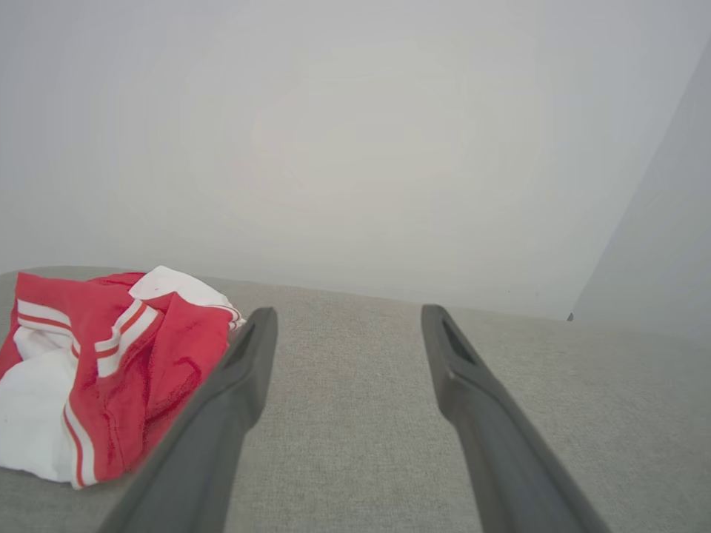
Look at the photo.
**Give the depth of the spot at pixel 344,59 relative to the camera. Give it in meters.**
The spot at pixel 344,59 sits about 0.53 metres away.

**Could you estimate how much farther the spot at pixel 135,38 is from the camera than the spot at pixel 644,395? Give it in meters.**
0.11 metres farther.

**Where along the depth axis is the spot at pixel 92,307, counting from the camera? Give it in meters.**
Maybe 0.22 metres.

